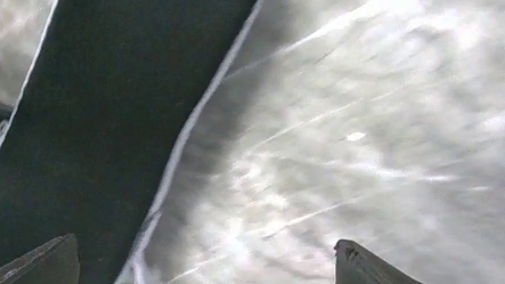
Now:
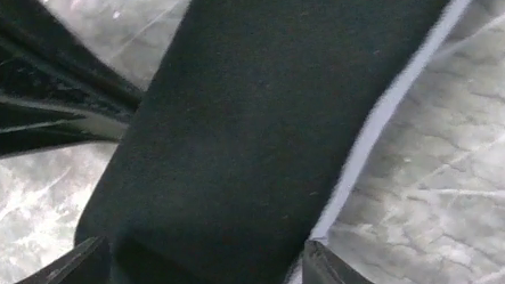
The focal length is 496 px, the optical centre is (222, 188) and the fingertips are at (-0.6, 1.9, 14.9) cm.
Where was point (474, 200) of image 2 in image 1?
[292, 163]
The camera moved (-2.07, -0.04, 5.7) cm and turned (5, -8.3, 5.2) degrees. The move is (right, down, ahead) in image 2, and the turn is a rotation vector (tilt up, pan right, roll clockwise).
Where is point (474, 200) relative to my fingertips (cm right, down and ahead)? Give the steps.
Same point in image 1: (292, 163)
Lens distortion: small
Without the rotation = (292, 163) rotated by (-5, 8.3, -5.2) degrees = (366, 196)
Parallax in x = 366 - 474 = -108 px
Pixels from centre = 366 - 222 = 144 px
Depth = (focal length * move right - pixels from centre * move ahead) / parallax = (496 * (-2.07) - 144 * 5.7) / (-108) = (-1026.72 - 820.8) / (-108) = -1847.52 / (-108) = 17.1 cm
Right of the camera = (x - centre x) * depth / focal length = (474 - 222) * 17.1 / 496 = 8.7 cm
Down from the camera = (y - centre y) * depth / focal length = (200 - 188) * 17.1 / 496 = 0.4 cm
Offset = (right, down, depth) - fingertips = (8.7, 0.4, 17.1) - (-0.6, 1.9, 14.9) = (9.3, -1.5, 2.2) cm
Between the fingers? no
